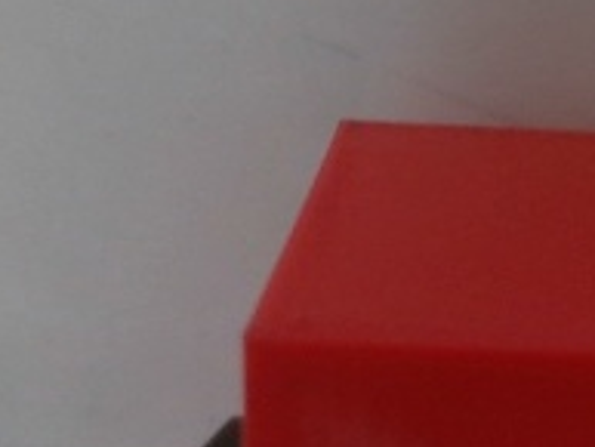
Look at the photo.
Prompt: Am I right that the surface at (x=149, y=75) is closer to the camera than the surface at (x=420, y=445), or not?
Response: nope

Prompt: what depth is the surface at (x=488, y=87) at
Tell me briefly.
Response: Its depth is about 13.8 centimeters.

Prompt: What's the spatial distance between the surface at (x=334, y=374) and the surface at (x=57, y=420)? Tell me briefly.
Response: Just about 7.8 centimeters.

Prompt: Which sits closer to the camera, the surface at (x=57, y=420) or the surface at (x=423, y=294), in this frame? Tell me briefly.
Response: The surface at (x=423, y=294), by the look of it.

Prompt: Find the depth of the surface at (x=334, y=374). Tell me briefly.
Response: 8.5 centimeters, roughly.

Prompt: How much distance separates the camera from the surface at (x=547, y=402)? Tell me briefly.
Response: About 8.3 centimeters.

